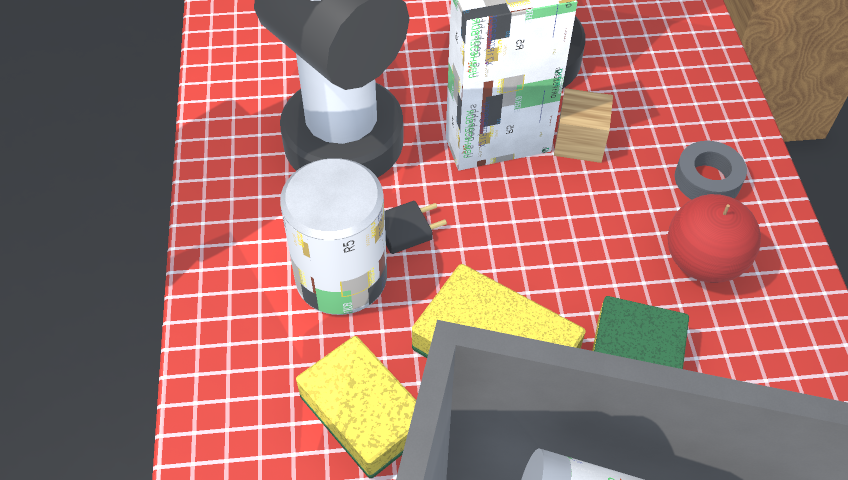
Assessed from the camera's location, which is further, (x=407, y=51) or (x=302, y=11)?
(x=407, y=51)

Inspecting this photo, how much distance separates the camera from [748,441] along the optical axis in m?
0.488

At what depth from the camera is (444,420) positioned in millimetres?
500

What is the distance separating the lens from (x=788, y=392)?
1.517ft

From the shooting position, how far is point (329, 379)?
0.674m

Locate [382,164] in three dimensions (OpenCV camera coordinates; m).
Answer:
(-0.036, -0.065, 0.809)

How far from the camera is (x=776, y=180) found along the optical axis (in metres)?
0.824

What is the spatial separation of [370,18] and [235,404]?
0.301 meters

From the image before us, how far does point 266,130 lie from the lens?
0.854 m

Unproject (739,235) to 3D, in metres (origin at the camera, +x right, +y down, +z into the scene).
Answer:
(0.240, -0.003, 0.714)

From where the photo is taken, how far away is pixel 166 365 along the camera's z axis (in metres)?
0.715

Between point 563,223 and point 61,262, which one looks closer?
point 563,223

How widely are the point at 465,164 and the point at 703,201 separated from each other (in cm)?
20.6

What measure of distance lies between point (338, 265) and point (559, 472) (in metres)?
0.259

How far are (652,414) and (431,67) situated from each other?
1.637 ft

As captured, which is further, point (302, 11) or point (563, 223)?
point (563, 223)

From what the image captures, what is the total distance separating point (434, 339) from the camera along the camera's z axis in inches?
18.84
